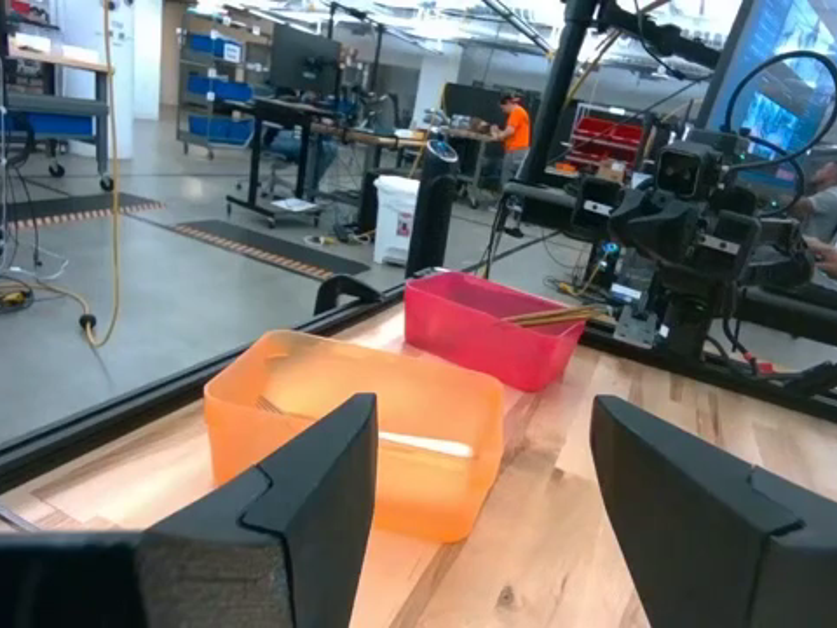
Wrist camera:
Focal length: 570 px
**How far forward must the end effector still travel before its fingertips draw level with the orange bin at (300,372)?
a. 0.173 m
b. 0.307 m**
b.

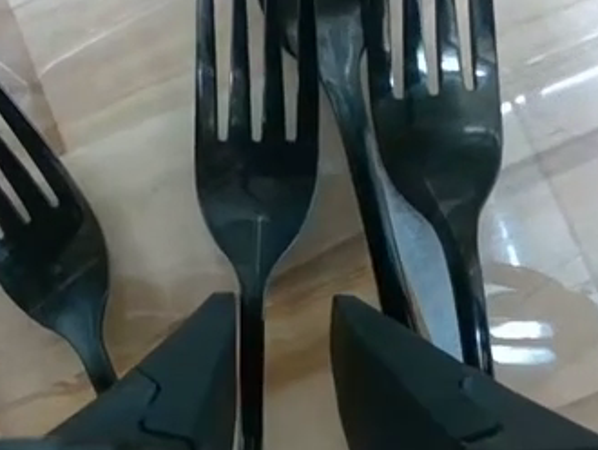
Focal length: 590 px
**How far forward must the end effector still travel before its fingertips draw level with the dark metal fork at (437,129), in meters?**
0.015 m

